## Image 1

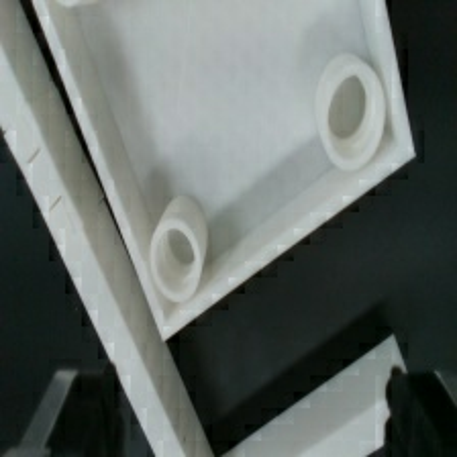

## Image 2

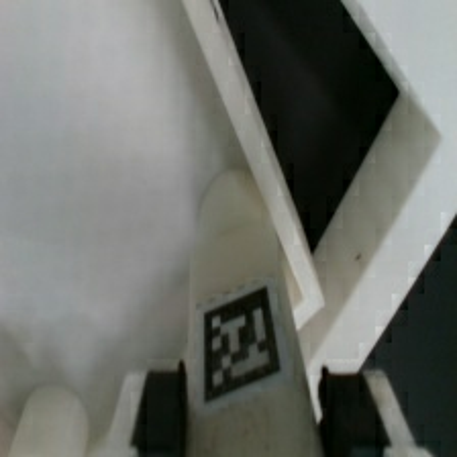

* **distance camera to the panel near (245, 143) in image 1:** 20.7 cm
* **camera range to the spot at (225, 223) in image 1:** 22.0 cm
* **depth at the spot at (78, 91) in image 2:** 12.5 cm
